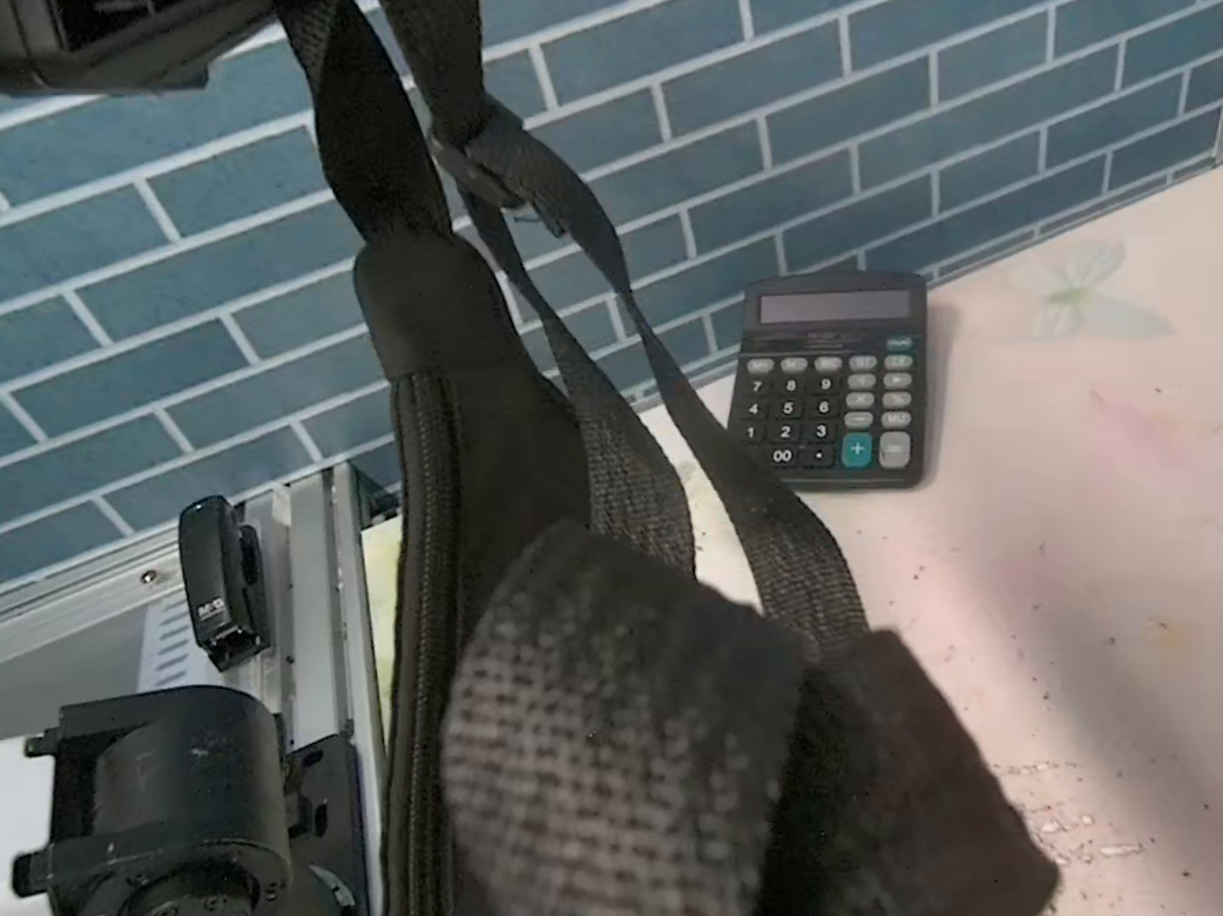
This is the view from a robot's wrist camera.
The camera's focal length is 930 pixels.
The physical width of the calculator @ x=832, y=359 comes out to 117 mm.
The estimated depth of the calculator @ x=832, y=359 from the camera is 572 mm.
